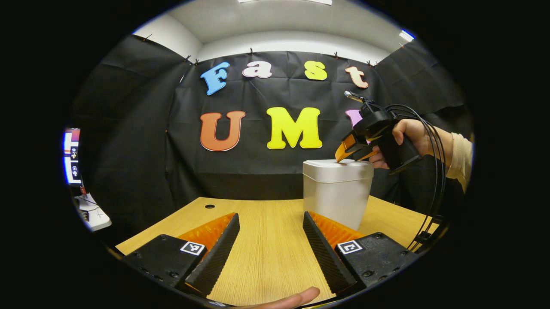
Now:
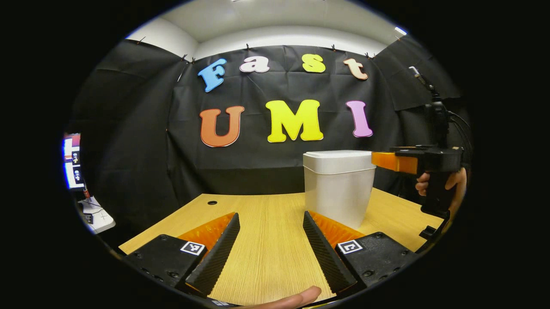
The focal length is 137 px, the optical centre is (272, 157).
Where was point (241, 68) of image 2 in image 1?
[244, 72]
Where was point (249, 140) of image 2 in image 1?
[248, 146]
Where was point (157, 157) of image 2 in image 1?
[156, 158]
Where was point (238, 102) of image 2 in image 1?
[239, 107]
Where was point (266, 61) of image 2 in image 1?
[269, 67]
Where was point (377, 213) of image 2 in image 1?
[373, 219]
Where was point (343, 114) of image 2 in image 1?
[343, 123]
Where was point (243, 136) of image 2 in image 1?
[243, 141]
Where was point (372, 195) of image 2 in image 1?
[369, 202]
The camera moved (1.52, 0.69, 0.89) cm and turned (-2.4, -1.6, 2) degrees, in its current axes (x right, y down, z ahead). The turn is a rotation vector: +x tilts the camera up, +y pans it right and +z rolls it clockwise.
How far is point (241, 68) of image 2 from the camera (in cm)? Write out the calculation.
Same point in image 1: (244, 72)
Lens distortion: too large to triangulate
Depth ≈ 78.3 cm
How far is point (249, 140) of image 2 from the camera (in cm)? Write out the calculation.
Same point in image 1: (248, 146)
Lens distortion: small
Corrected for the turn = (248, 146) rotated by (2.4, 1.6, -2) degrees = (251, 141)
Disparity in x = 251 - 249 = 2 px, too small to triangulate
Depth ≈ 79.2 cm
